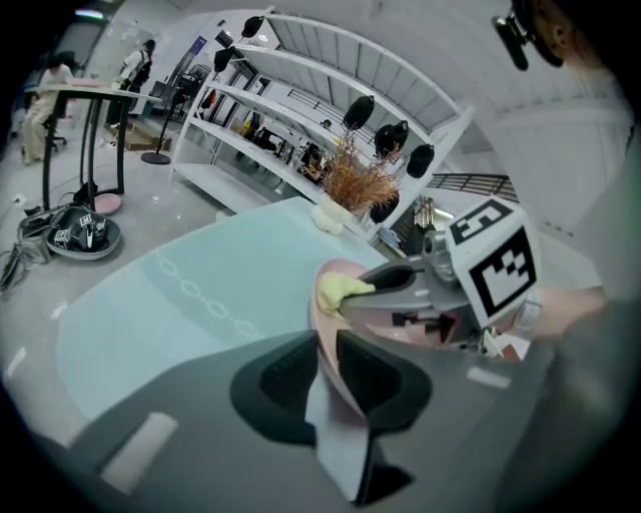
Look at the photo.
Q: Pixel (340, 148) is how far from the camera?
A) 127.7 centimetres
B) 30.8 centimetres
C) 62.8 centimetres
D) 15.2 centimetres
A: B
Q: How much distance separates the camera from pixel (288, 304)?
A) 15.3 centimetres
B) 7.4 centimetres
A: A
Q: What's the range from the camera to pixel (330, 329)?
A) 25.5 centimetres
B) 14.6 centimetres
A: B
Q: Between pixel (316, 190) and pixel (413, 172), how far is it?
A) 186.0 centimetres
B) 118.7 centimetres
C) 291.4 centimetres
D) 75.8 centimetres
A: D
